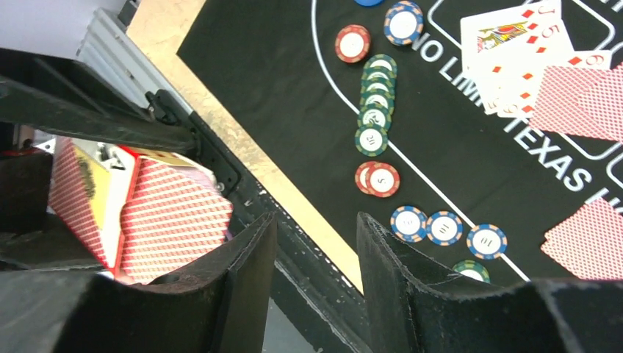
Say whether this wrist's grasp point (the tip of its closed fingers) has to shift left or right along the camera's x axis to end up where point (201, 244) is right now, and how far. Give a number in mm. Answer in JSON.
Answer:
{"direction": "left", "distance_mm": 47}

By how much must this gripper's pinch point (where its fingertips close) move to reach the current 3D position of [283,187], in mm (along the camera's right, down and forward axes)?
(-44, -17, 295)

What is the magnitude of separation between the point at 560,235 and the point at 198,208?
1.175 ft

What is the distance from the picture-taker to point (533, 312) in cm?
3.4

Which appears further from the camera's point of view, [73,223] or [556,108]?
[556,108]

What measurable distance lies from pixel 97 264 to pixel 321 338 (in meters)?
0.349

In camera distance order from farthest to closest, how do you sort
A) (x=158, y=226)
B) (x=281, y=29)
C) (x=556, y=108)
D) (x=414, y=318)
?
(x=281, y=29), (x=556, y=108), (x=158, y=226), (x=414, y=318)

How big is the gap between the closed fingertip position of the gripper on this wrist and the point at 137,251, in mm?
85

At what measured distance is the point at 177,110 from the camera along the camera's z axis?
48.7 cm

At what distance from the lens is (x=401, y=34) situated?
0.343 metres

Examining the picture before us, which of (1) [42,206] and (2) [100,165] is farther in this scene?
(1) [42,206]

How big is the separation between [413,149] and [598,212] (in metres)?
0.188

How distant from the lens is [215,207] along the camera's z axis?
0.130m

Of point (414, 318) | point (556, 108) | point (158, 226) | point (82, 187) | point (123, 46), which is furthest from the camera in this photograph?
point (123, 46)

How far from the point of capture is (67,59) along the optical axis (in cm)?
16.6

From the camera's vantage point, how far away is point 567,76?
1.009ft

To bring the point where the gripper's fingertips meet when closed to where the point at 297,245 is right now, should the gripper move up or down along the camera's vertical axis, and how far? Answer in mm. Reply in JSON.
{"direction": "down", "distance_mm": 63}

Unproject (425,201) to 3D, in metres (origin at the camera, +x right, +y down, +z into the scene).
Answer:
(0.127, 0.025, 0.372)

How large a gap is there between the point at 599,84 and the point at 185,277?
0.391m

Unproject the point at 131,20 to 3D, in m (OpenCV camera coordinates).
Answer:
(-0.303, -0.261, 0.515)

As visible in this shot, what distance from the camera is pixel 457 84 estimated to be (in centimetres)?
34.6

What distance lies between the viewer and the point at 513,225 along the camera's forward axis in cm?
34.0

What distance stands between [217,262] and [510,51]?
361 millimetres

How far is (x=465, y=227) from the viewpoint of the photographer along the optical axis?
359 millimetres

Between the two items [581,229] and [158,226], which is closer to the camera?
[158,226]

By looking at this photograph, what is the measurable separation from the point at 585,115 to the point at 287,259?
0.377m

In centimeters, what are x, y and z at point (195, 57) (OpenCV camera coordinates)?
(-18.3, -18.4, 47.5)
